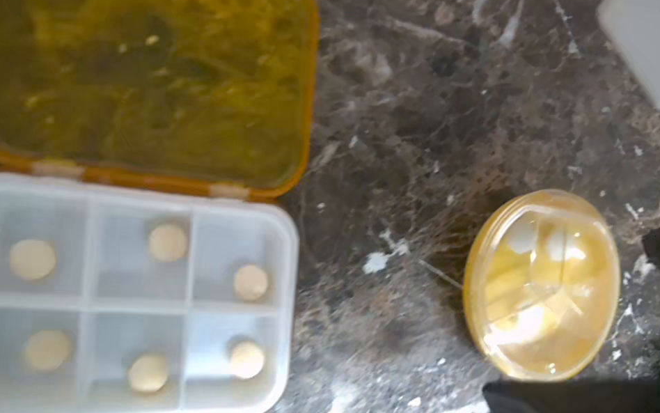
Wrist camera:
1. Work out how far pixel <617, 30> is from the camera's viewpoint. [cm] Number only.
9.6
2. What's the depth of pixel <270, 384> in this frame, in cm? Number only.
15.5
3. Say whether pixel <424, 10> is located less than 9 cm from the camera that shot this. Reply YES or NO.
NO
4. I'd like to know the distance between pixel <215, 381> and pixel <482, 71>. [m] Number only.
0.154
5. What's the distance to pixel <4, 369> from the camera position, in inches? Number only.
5.5
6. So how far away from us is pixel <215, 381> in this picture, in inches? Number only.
6.2
